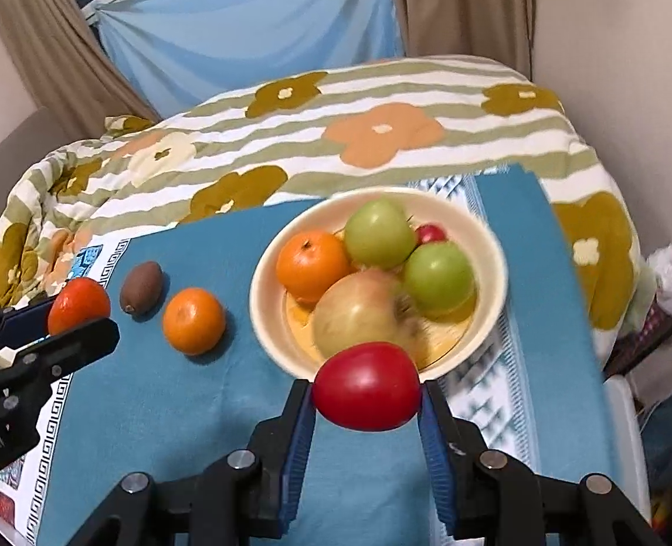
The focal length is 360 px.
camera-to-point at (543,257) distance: 27.4 centimetres
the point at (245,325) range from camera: 31.0 centimetres
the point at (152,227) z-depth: 81.9 centimetres
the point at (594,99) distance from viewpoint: 73.9 centimetres
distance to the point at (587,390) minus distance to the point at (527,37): -79.7 centimetres
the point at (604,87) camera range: 66.8 centimetres
